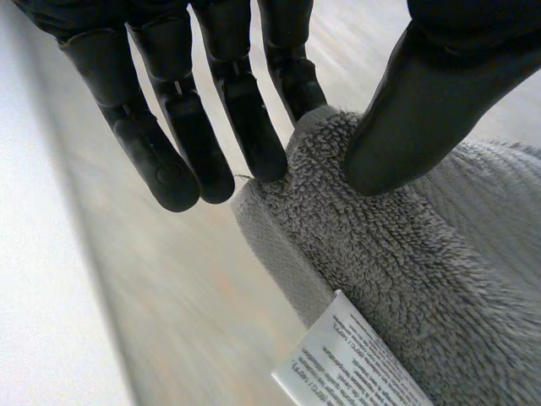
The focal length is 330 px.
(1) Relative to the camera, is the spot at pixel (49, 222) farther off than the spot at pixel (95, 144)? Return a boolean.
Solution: False
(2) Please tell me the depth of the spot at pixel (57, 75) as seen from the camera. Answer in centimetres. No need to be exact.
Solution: 80cm
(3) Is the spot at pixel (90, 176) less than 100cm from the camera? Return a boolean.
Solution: True
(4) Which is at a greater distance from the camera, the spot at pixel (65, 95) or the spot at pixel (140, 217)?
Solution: The spot at pixel (65, 95)
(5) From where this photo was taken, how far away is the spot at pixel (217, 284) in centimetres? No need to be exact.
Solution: 60cm
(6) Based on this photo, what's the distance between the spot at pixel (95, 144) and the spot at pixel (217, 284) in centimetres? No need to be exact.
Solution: 43cm
